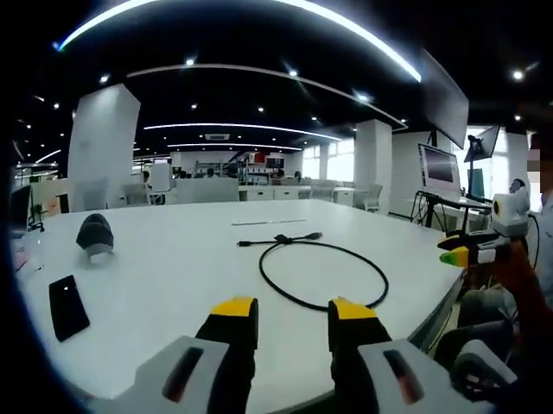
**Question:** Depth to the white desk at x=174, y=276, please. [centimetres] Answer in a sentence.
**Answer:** The camera sees the white desk at x=174, y=276 at a depth of 26.5 cm.

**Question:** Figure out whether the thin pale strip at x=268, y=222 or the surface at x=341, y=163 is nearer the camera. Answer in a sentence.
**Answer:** Of the surface at x=341, y=163 and the thin pale strip at x=268, y=222, the lower depth value goes to the thin pale strip at x=268, y=222.

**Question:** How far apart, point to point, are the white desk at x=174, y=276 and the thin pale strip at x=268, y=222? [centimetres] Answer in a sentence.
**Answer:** Between the white desk at x=174, y=276 and the thin pale strip at x=268, y=222, the distance is 44.3 cm.

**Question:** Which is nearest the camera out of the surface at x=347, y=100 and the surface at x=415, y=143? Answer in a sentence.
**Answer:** From the camera's viewpoint, the closer of the surface at x=347, y=100 and the surface at x=415, y=143 is the surface at x=347, y=100.

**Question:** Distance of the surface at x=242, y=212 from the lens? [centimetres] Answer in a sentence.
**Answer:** From the viewpoint of this photo, the surface at x=242, y=212 is 84.1 cm away.

